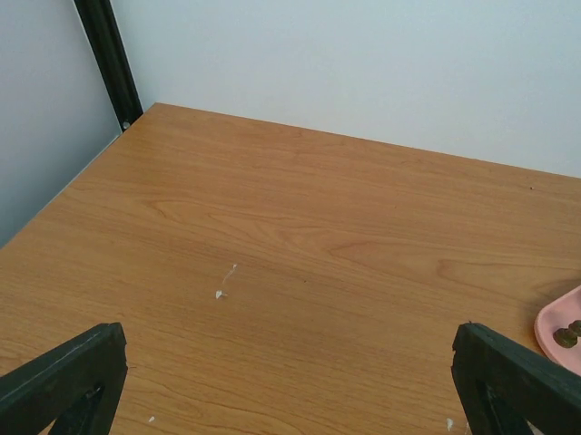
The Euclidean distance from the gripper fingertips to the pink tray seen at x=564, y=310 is 33 centimetres.
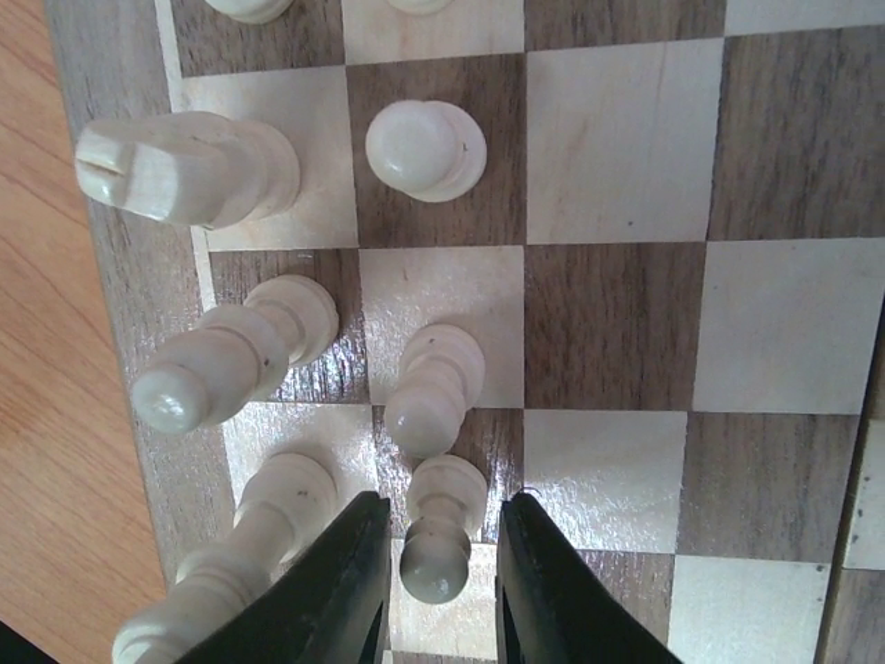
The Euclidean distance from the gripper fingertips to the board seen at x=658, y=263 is 6 centimetres.
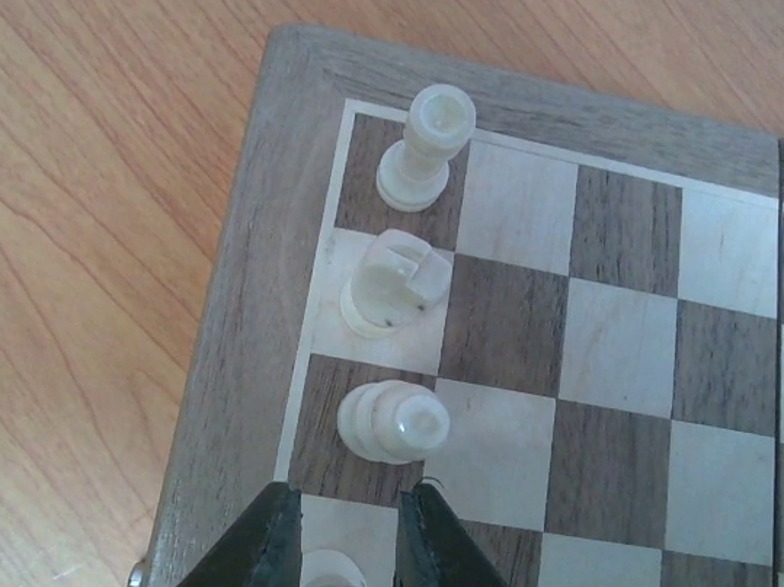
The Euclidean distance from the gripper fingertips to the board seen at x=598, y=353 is 8 centimetres.
